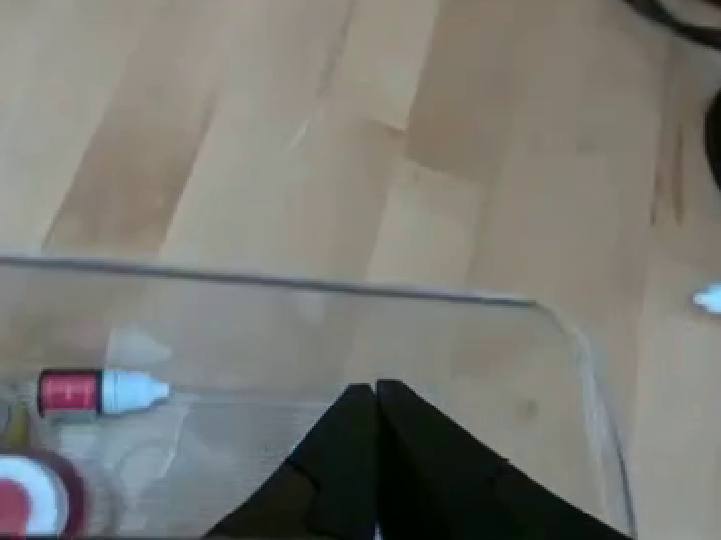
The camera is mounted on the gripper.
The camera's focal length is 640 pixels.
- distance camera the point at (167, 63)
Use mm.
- Roughly 315 millimetres from the viewpoint.
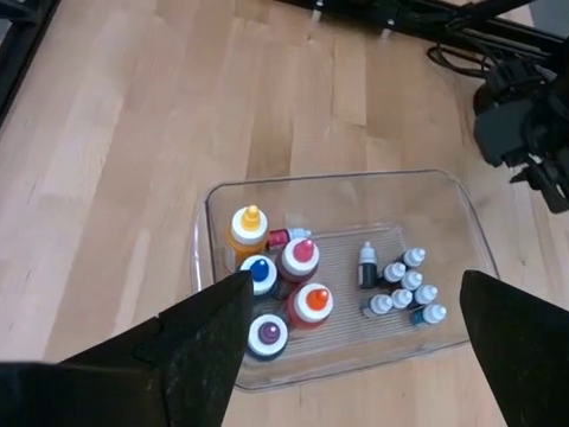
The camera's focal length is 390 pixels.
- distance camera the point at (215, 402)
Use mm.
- Roughly 80 millimetres from the viewpoint.
